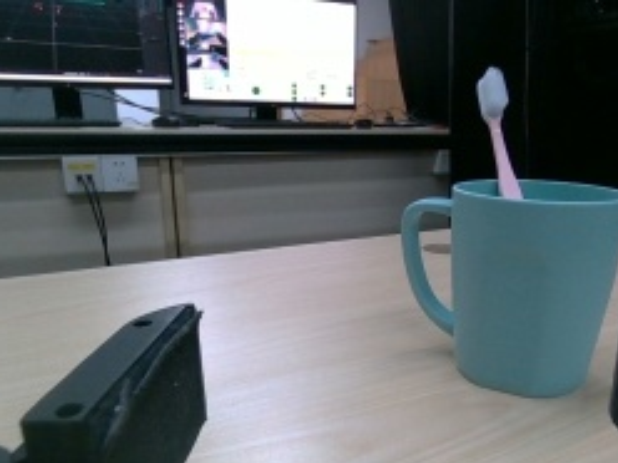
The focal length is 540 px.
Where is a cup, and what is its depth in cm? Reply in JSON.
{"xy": [537, 242], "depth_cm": 24.3}
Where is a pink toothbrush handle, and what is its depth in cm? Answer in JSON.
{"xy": [504, 173], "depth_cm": 30.8}
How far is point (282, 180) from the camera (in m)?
1.600
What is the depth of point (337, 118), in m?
1.950
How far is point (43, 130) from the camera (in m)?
1.097
